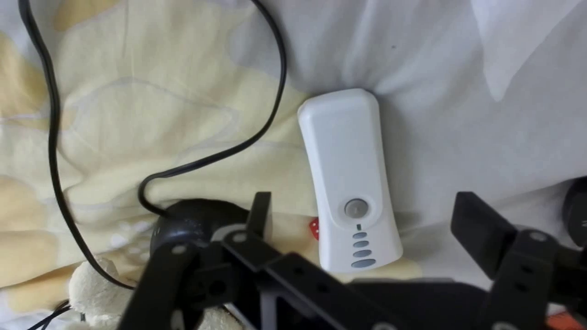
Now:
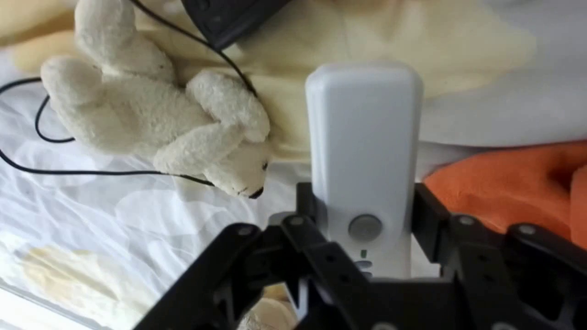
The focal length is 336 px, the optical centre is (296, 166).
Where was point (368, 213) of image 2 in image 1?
moved
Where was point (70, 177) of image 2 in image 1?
out of view
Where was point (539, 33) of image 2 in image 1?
[421, 264]
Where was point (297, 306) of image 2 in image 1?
on the gripper
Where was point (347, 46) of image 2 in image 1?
hidden
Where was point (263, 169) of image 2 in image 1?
out of view
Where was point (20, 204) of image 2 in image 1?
out of view
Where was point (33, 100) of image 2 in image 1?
[25, 327]
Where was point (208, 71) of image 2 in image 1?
hidden
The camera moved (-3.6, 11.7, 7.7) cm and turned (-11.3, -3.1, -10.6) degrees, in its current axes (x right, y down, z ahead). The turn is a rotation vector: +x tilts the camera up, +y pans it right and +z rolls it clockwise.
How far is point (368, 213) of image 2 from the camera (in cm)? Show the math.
Match in image 1: it moved, so can't triangulate
Estimated depth ≈ 14.3 cm
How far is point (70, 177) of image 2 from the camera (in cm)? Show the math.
Match in image 1: out of view, so can't triangulate
Estimated depth ≈ 46.9 cm
